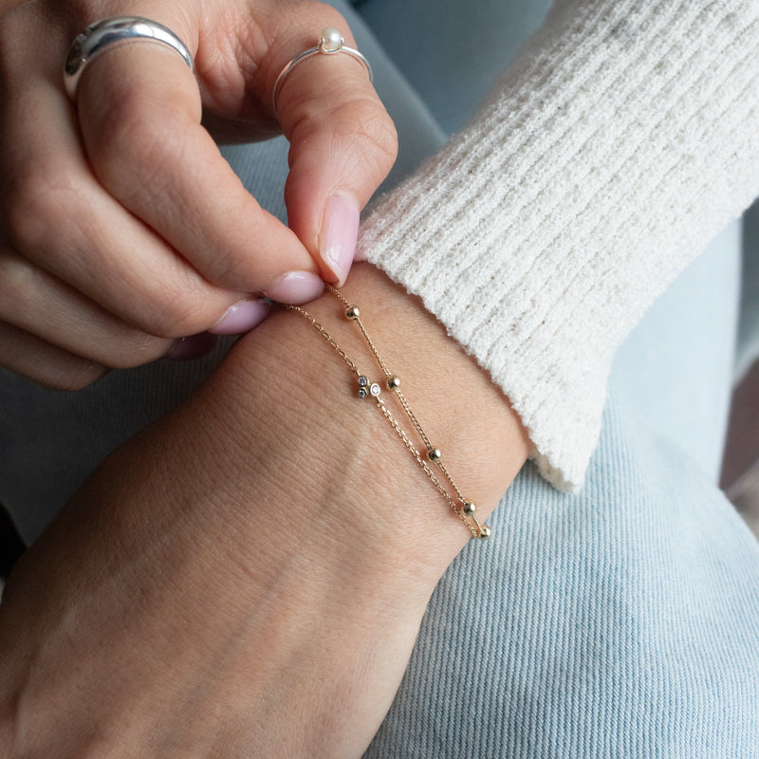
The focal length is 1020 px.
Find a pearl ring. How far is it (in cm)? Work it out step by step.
Location: (324, 48)
Edges: (274, 83), (345, 45)
Size in the image = sqrt((345 - 274)^2 + (83 - 45)^2) = 81 px
Actual size: about 1.5 cm
Distance from the camera = focal length * actual size / size in the image = 1020 * 1.5 / 81 = 18.9 cm
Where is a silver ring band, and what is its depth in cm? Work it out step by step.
Location: (115, 37)
Edges: (65, 59), (170, 29)
Size in the image = sqrt((170 - 65)^2 + (59 - 29)^2) = 109 px
Actual size: about 1.8 cm
Distance from the camera = focal length * actual size / size in the image = 1020 * 1.8 / 109 = 16.8 cm
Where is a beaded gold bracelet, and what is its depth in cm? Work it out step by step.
Location: (394, 384)
Edges: (327, 286), (483, 538)
Size in the image = sqrt((483 - 327)^2 + (538 - 286)^2) = 296 px
Actual size: about 5.3 cm
Distance from the camera = focal length * actual size / size in the image = 1020 * 5.3 / 296 = 18.3 cm
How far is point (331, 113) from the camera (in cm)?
18.4
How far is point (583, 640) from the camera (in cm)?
19.0
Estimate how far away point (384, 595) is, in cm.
18.4
